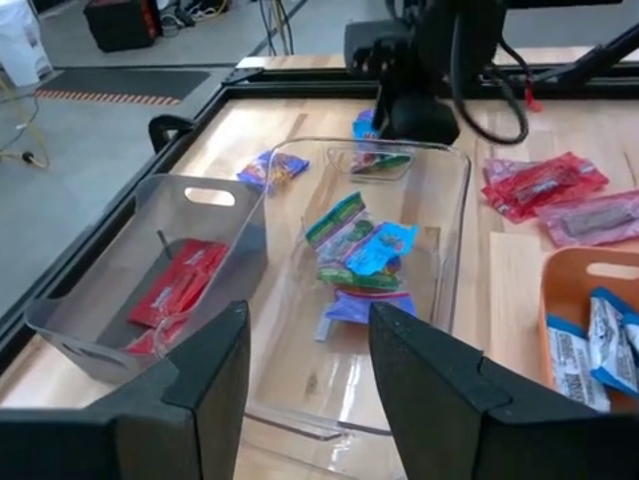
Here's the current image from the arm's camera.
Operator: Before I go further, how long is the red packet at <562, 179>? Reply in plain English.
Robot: 0.113 meters end to end.
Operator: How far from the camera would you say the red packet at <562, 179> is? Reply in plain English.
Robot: The camera is 0.442 meters from the red packet at <562, 179>.
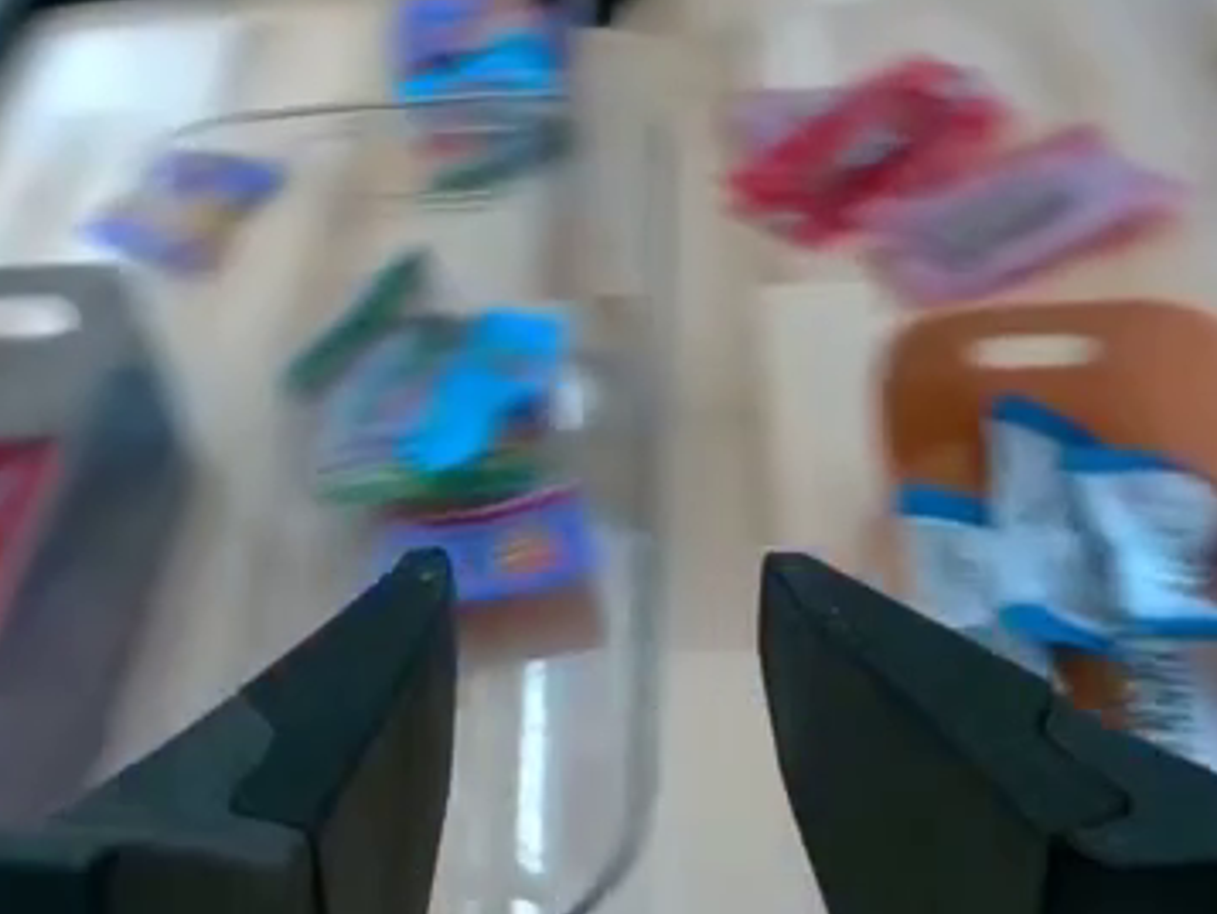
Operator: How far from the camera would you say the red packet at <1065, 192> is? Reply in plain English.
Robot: The camera is 0.424 meters from the red packet at <1065, 192>.
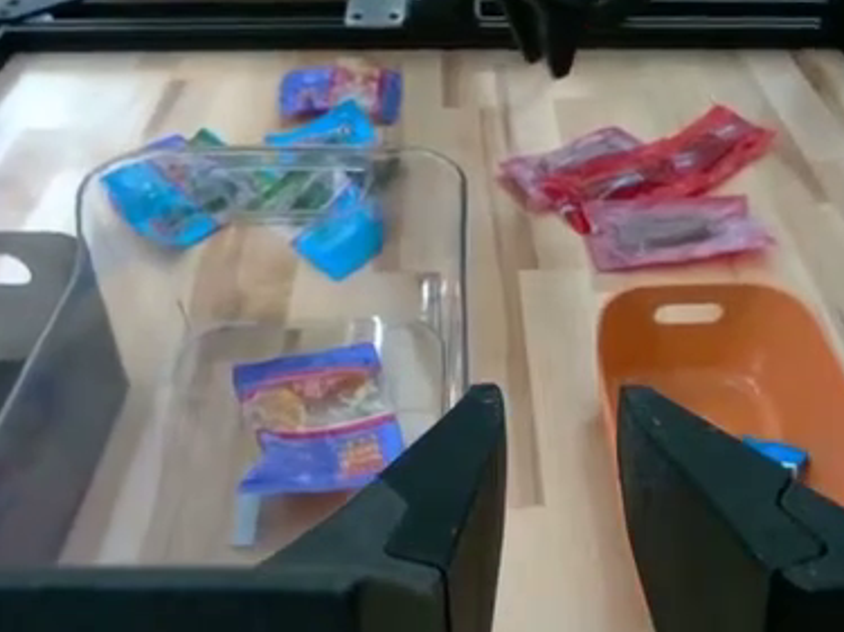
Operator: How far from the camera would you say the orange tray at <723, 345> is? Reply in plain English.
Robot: The camera is 0.368 meters from the orange tray at <723, 345>.
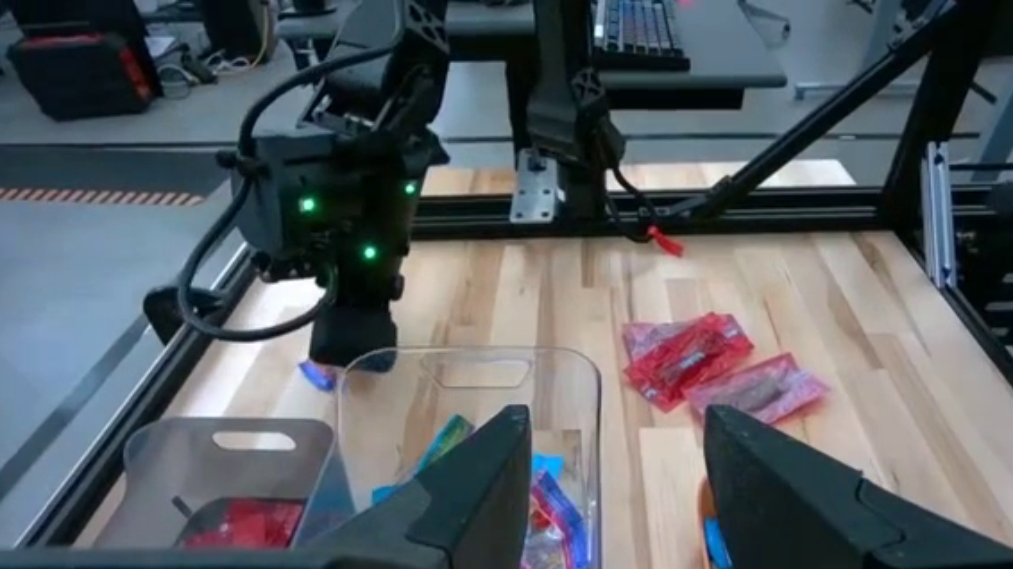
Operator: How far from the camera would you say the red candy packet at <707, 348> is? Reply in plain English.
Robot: The camera is 0.513 meters from the red candy packet at <707, 348>.
